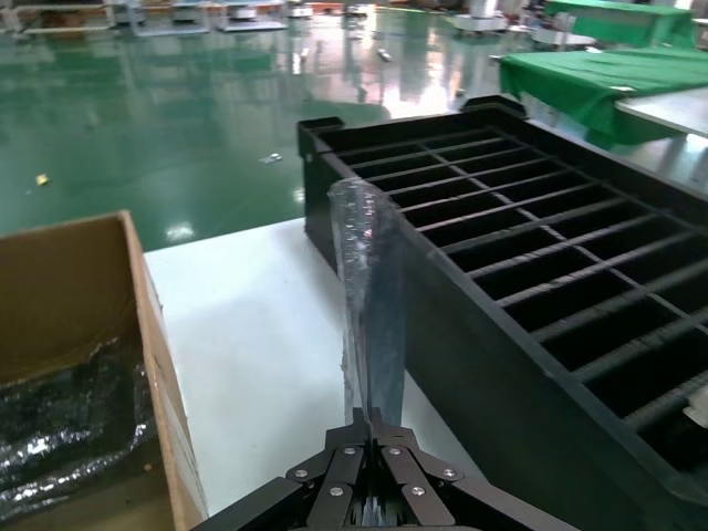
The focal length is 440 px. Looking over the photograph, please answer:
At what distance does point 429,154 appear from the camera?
558 mm

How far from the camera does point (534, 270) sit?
378 mm

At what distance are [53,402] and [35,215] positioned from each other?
221.7cm

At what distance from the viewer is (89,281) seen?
0.380 m

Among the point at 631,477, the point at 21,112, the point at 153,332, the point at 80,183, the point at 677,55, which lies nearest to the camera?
the point at 631,477

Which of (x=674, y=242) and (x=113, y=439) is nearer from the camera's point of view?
(x=113, y=439)

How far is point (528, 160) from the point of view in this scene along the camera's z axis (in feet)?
1.881

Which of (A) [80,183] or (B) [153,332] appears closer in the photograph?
(B) [153,332]

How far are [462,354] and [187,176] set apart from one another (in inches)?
97.48

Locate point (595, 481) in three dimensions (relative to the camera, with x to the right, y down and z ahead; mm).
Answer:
(136, 121, 238)

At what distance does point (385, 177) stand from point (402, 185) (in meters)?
0.024

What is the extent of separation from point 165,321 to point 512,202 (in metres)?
0.399

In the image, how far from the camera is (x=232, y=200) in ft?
7.565

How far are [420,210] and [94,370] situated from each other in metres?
0.346

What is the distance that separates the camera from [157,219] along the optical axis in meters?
2.139

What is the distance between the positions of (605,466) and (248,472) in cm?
26.2

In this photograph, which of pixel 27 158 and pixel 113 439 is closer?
pixel 113 439

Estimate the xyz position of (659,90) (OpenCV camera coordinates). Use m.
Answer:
(1.020, -0.572, 1.417)

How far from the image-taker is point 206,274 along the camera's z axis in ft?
1.808

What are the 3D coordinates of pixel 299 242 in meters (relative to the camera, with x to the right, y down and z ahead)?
(-0.073, -0.029, 0.616)

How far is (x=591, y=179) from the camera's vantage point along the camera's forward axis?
0.504 m

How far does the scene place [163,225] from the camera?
82.48 inches

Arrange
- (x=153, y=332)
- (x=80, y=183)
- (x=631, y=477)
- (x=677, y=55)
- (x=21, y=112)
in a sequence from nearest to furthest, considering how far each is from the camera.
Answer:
(x=631, y=477) < (x=153, y=332) < (x=677, y=55) < (x=80, y=183) < (x=21, y=112)
